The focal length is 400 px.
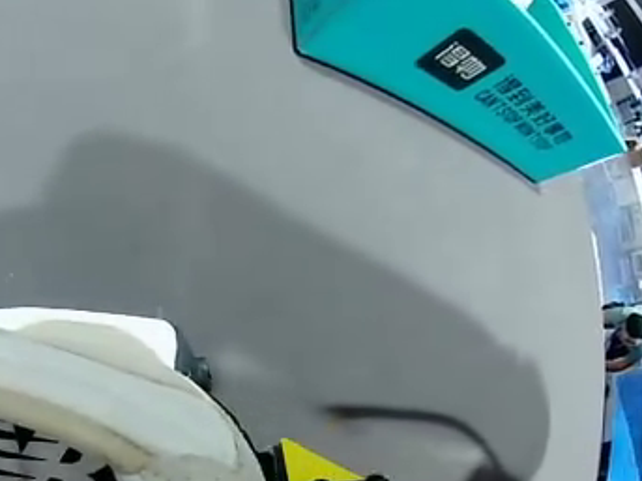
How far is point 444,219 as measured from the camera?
1.046 ft

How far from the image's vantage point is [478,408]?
0.29m

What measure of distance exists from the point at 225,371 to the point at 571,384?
18.52 inches

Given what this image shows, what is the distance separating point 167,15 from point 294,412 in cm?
26.3

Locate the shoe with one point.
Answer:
[2,468]

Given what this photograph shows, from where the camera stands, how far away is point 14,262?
0.456 feet

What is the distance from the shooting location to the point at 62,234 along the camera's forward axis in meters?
0.16

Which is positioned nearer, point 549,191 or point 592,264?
point 549,191

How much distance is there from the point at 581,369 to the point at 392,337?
400 millimetres

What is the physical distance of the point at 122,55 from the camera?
19.8 cm

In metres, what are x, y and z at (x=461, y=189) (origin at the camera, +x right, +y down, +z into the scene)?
(0.129, -0.049, 0.347)

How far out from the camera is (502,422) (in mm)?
309

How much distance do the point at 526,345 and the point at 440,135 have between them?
0.728 feet

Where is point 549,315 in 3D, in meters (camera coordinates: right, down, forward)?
(0.273, 0.076, 0.408)

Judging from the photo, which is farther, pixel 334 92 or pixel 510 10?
pixel 334 92

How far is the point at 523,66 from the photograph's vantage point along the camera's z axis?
27.2 cm

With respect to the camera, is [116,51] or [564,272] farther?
[564,272]

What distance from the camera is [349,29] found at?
252 mm
